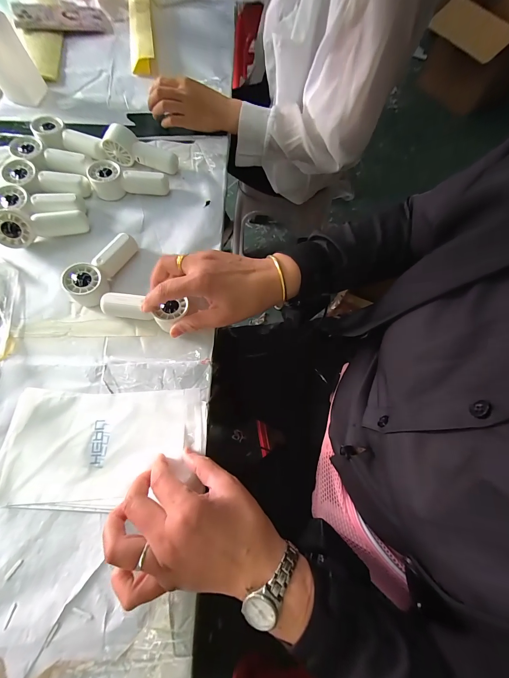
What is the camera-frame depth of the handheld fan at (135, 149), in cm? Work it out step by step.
Edge pixels: (103, 135), (175, 174)
Physical span across the view: about 12.9 cm
Apparent span = sqrt((175 - 103)^2 + (174 - 135)^2) = 82 px
Focal length: about 280 px
Distance from the camera = focal length * physical span / apparent span = 280 * 12.9 / 82 = 44.0 cm
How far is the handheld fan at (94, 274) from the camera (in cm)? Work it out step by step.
Edge pixels: (125, 233), (74, 301)
Physical span across the view: about 11.1 cm
Apparent span = sqrt((125 - 74)^2 + (301 - 233)^2) = 85 px
Distance from the camera = focal length * physical span / apparent span = 280 * 11.1 / 85 = 36.6 cm
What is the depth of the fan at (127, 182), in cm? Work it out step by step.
Edge pixels: (90, 184), (167, 176)
Physical span across the view: about 11.6 cm
Apparent span = sqrt((167 - 90)^2 + (184 - 176)^2) = 77 px
Distance from the camera = focal length * physical span / apparent span = 280 * 11.6 / 77 = 42.2 cm
